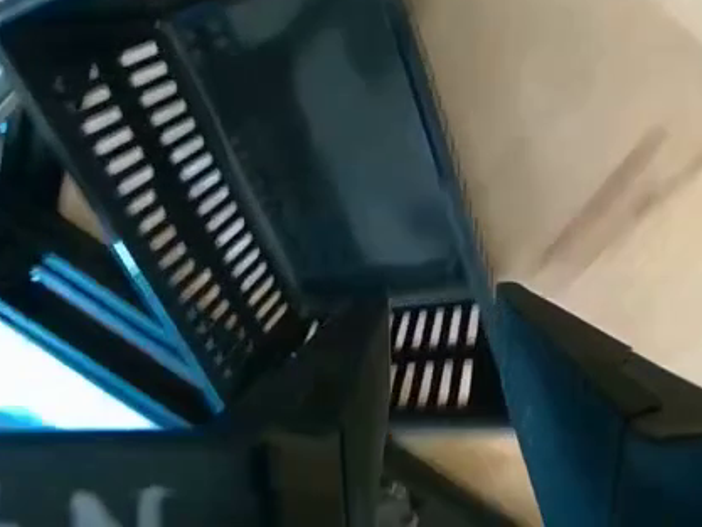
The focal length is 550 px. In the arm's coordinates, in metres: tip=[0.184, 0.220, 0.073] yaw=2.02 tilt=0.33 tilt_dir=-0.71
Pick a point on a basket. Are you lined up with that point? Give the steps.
Basket: pixel (207, 54)
Going straight down, the gripper lands at: (471, 242)
Error right in the image ≈ -0.098 m
Error up in the image ≈ 0.032 m
Image right, in the arm's axes = (cos(yaw), sin(yaw)) = (cos(2.02), sin(2.02)) = (-0.434, 0.901)
Image up, in the arm's axes = (-sin(yaw), cos(yaw)) = (-0.901, -0.434)
Move = error right · image right + error up · image up = -0.098 · (-0.434, 0.901) + 0.032 · (-0.901, -0.434) = (0.014, -0.102) m
Target = tip + move = (0.184, 0.220) + (0.014, -0.102) = (0.198, 0.118) m
Length of the move = √(0.014² + (-0.102)²) = 0.103 m
Lined up (within 0.02 m)? 0.103 ≥ 0.02, so no
